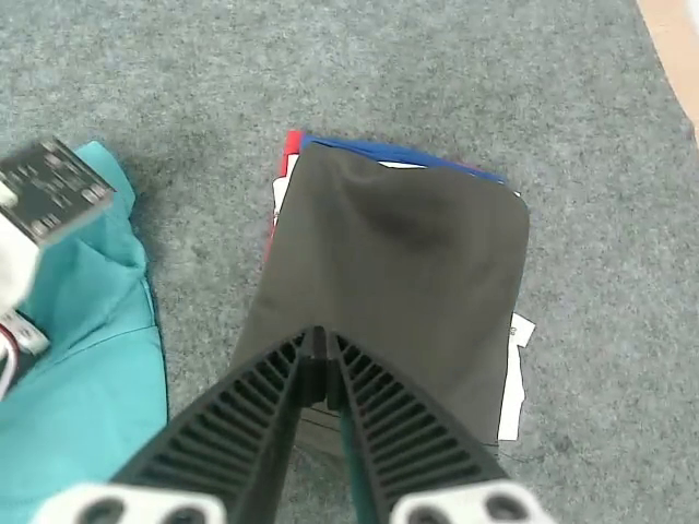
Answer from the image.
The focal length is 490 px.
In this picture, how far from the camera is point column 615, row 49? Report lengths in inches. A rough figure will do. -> 16 inches
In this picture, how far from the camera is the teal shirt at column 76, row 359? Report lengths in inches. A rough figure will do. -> 12 inches
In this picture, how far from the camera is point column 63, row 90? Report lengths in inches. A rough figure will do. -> 13 inches
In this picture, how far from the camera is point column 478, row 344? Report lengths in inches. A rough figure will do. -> 10 inches
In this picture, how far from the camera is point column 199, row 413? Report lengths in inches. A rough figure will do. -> 4 inches
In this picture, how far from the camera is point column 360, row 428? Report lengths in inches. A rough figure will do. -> 4 inches
